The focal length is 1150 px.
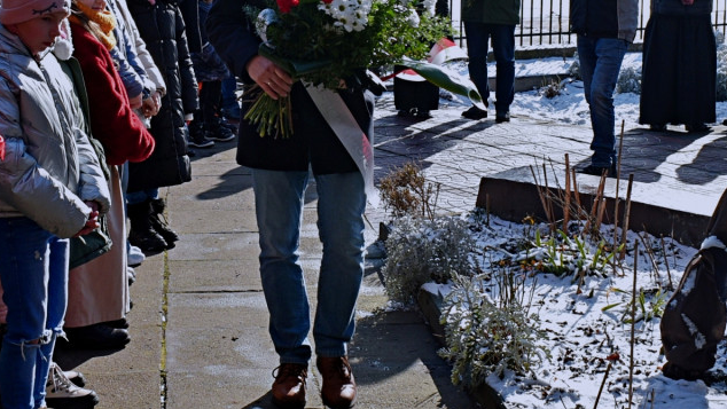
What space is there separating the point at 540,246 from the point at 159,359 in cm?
195

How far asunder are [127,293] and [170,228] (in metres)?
1.70

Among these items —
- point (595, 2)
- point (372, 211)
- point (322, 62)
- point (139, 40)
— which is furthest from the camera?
point (595, 2)

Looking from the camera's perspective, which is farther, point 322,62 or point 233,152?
point 233,152

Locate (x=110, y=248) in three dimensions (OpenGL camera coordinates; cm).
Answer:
(-101, -17, -456)

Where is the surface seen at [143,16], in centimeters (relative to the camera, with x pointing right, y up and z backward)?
(-123, 105, -636)

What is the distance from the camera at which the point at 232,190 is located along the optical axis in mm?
7753

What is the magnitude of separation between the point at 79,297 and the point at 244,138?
1.00m

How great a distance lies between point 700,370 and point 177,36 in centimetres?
373

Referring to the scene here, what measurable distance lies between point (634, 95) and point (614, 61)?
12.5 ft

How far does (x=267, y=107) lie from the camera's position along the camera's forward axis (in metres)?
4.12

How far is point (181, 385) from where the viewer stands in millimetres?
4425

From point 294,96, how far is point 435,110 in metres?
6.83

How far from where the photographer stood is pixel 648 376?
425 cm

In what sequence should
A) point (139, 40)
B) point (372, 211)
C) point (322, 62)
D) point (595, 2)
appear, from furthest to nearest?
point (595, 2) → point (372, 211) → point (139, 40) → point (322, 62)

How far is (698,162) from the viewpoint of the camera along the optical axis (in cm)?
868

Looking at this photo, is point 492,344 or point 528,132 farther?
point 528,132

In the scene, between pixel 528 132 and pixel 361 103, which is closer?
pixel 361 103

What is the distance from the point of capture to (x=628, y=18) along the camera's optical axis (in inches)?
330

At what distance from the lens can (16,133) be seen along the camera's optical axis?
3.53 m

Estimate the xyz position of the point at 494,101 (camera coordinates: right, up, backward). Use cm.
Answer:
(129, 101, -1139)

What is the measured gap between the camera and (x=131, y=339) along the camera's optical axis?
4929 mm

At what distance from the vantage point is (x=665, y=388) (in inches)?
162
